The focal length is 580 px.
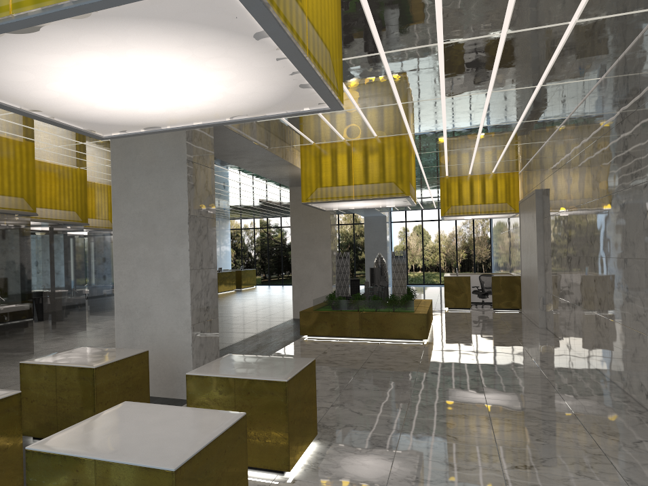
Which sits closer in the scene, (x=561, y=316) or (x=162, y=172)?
(x=162, y=172)

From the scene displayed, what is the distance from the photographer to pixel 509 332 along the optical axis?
20.0 metres

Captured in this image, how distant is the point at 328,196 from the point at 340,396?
8.13 meters

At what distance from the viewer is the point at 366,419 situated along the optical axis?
9406mm

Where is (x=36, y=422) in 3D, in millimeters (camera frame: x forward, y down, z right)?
(7376, 2520, -3958)

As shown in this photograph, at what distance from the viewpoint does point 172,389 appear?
10.3 m

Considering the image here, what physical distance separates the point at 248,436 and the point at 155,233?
488 cm

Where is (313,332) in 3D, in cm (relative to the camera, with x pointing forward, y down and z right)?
(1818, 274, -34)

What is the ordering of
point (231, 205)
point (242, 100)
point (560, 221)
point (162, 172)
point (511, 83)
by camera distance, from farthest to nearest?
point (231, 205)
point (560, 221)
point (511, 83)
point (162, 172)
point (242, 100)

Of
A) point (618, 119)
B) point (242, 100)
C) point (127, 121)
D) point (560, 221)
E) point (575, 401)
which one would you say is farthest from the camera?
point (560, 221)

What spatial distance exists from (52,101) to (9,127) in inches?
363

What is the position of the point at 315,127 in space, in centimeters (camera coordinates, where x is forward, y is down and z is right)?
(1562, -301, -23)

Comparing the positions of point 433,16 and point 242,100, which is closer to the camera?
point 242,100

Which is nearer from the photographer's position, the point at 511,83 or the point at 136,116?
the point at 136,116

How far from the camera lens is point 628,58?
36.9 ft

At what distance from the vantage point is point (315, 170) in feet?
58.7

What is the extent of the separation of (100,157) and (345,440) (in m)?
13.1

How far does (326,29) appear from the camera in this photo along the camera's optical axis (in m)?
5.63

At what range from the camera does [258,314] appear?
25.5 m

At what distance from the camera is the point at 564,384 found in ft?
40.7

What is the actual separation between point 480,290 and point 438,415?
66.8 feet

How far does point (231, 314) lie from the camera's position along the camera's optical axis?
1006 inches

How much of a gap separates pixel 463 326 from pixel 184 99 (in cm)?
1750
